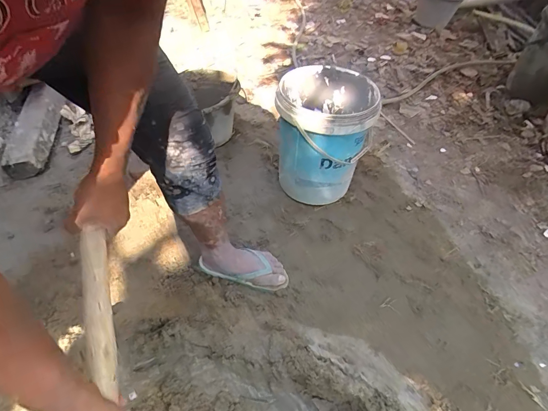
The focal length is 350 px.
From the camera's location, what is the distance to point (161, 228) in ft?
3.895

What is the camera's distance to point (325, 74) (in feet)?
4.218

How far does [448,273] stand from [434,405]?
0.429m

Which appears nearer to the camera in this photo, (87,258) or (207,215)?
(87,258)

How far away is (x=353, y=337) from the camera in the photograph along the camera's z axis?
35.48 inches

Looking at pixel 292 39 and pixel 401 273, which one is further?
pixel 292 39

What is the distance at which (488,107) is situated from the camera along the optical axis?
6.319 feet

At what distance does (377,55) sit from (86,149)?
181.4 cm

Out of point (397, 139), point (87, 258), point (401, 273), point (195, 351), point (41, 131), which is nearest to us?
point (87, 258)

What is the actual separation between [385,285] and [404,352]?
195mm

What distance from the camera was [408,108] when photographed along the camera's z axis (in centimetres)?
185.7

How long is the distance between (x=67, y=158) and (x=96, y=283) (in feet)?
3.570

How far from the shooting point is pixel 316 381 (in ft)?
2.091

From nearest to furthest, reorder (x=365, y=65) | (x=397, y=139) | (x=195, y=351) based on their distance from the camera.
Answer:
(x=195, y=351)
(x=397, y=139)
(x=365, y=65)

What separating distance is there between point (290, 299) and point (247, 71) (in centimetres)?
146.1

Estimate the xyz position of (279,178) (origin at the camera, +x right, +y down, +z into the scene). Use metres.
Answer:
(0.022, -0.101, 1.339)

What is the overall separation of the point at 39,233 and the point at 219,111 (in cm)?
75.6

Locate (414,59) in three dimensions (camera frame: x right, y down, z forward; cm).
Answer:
(91.2, -94.5, 228.1)

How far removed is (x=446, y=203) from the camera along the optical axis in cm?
135.7

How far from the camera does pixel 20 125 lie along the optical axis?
135.6cm

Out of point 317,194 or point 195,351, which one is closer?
point 195,351

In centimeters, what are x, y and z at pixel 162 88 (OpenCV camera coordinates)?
(-20.4, -21.6, 64.5)

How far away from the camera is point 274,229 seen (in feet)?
3.846
